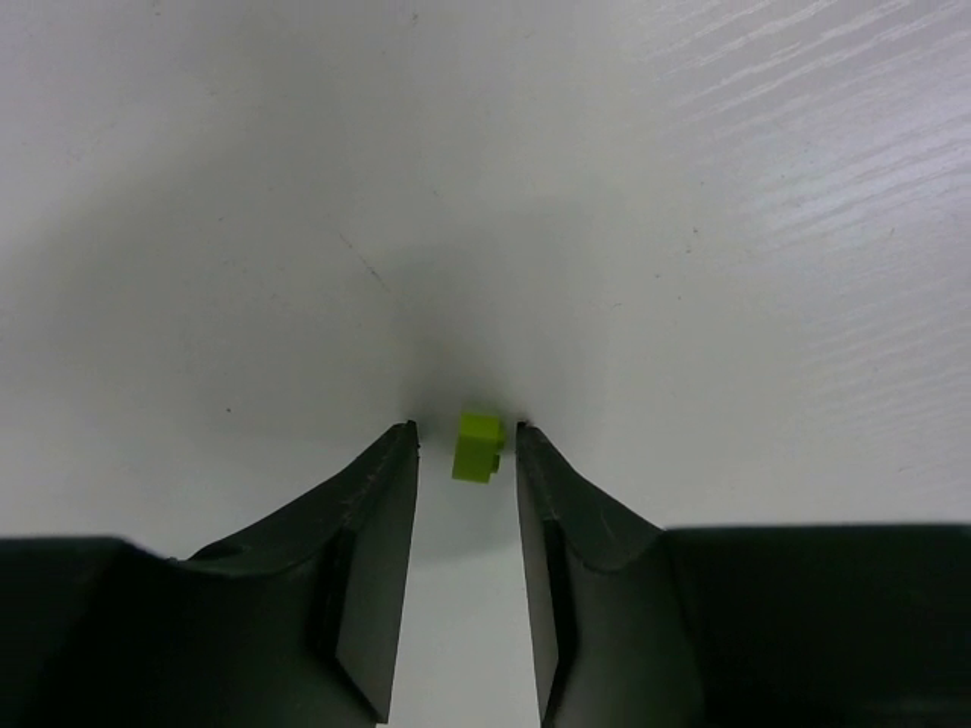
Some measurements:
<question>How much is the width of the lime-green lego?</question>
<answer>Roughly 1.0 cm</answer>
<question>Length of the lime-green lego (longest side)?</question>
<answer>Roughly 1.7 cm</answer>
